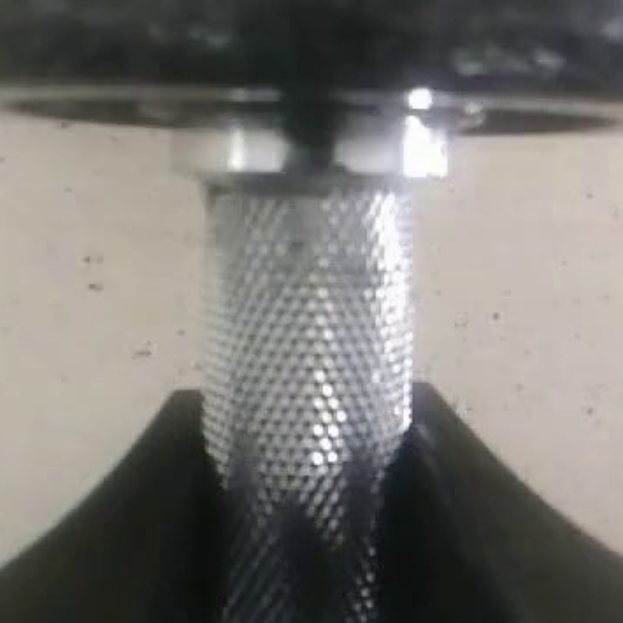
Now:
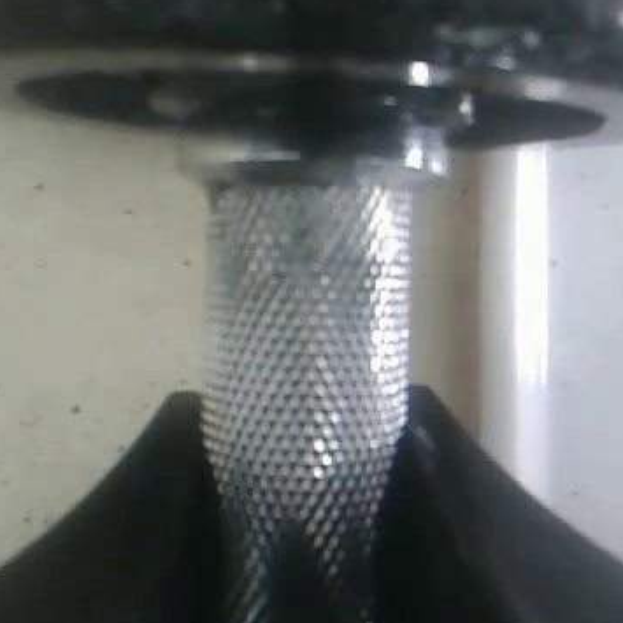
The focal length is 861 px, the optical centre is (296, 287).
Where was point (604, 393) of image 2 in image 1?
out of view
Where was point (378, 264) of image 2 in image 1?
moved
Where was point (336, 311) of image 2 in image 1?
moved
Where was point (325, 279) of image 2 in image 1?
moved
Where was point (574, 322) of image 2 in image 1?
out of view
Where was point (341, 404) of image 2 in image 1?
moved
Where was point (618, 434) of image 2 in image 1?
out of view
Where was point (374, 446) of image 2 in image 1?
moved
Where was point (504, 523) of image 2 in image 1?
on the gripper
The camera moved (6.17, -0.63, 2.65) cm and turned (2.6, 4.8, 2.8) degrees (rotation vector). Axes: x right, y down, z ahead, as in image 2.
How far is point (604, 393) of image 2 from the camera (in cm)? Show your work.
In image 1: out of view, so can't triangulate
Estimated depth ≈ 17.9 cm
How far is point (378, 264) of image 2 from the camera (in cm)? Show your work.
In image 1: it moved, so can't triangulate
Estimated depth ≈ 9.5 cm
